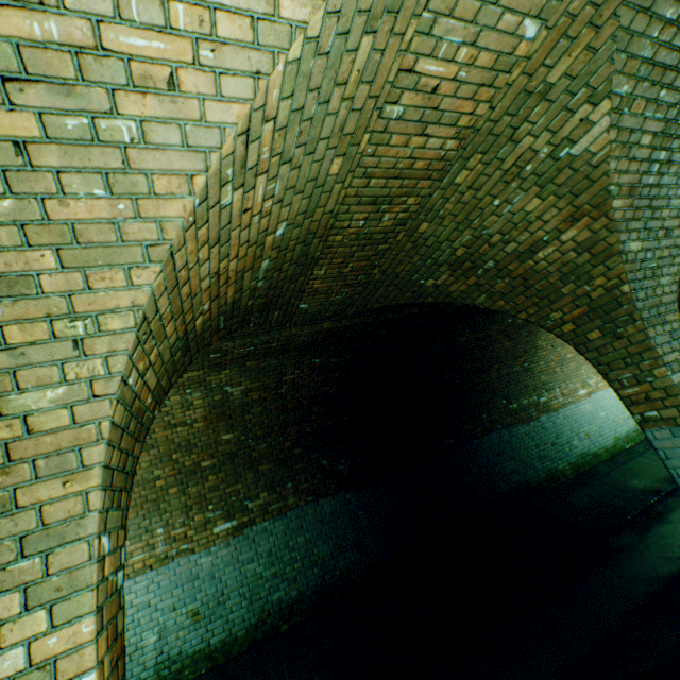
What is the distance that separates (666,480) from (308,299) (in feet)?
31.6

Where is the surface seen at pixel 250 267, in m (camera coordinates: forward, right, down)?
(2.67, -0.71, -0.57)

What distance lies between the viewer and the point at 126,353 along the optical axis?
152cm

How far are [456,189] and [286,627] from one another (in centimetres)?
684

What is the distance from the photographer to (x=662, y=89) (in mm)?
2430

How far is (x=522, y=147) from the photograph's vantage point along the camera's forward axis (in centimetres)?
263

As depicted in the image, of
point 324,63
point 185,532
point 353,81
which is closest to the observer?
point 324,63

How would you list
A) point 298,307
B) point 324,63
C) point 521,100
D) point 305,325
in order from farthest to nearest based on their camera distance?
point 305,325 > point 298,307 > point 521,100 > point 324,63

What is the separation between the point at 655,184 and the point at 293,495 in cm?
655

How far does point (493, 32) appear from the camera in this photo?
1.88 meters

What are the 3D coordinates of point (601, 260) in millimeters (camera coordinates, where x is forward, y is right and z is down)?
(3166, 2439, -737)

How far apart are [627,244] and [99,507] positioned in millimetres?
4286

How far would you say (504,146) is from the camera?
2.63m

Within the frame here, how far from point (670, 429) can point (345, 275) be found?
354 centimetres

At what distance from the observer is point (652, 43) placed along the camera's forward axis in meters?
2.13

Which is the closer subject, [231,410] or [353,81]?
[353,81]

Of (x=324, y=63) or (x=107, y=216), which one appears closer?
(x=107, y=216)

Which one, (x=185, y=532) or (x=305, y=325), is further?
(x=185, y=532)

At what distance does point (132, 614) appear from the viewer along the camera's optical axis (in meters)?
5.05

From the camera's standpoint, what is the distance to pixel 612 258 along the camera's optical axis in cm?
310

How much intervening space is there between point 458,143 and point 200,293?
2185 mm

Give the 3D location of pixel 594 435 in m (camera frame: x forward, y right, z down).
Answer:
(9.39, 7.03, 2.63)

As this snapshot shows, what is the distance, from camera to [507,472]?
26.4ft
